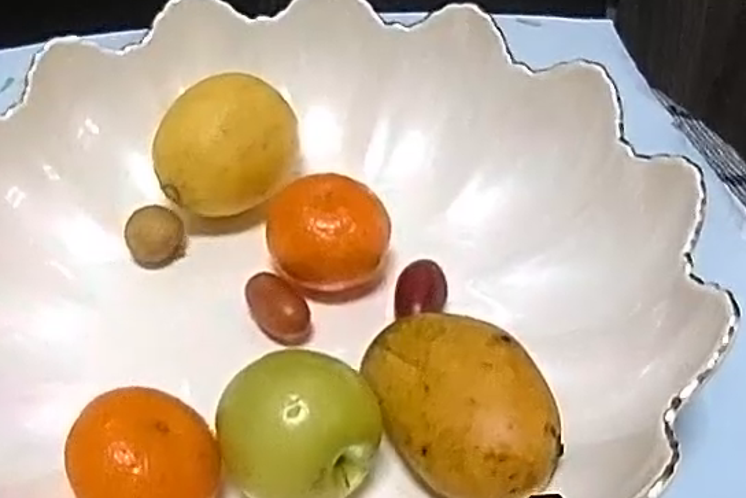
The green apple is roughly 0.047 m across.
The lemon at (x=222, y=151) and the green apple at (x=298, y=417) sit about 0.121 m from each other.
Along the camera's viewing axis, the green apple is 0.229 m out.
